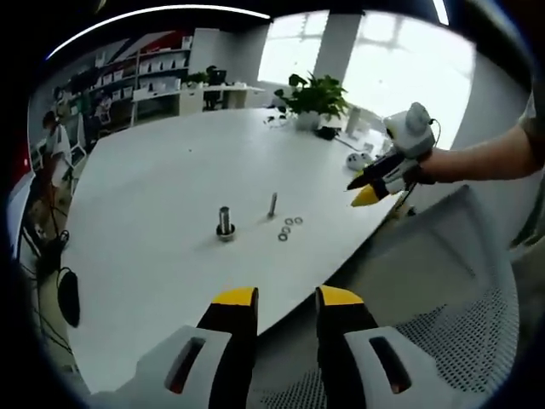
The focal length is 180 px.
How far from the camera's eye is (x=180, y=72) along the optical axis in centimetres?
321.5

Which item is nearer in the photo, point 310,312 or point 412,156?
point 412,156

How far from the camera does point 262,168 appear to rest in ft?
1.803

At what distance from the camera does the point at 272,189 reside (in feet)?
1.563

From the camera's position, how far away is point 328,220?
425 millimetres

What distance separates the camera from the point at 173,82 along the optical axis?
2.172 metres

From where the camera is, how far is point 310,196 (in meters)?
0.486

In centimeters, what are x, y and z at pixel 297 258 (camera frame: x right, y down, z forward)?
(2.6, 9.4, 32.8)

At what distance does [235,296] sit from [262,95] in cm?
397.1

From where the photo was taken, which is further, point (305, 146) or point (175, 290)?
point (305, 146)

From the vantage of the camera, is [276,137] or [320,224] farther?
[276,137]

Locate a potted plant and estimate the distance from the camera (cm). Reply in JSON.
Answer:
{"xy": [313, 101], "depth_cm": 87.3}

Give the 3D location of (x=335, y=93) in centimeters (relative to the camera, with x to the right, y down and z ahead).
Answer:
(29.2, -65.0, 84.5)

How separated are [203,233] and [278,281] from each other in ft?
0.554

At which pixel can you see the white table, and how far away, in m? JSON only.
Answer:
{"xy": [162, 196], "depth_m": 0.374}

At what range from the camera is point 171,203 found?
0.365 m

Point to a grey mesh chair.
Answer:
(442,298)

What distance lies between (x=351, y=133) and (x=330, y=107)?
32.5 cm

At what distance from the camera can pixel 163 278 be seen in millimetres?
236

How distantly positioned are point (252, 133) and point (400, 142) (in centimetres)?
69.9
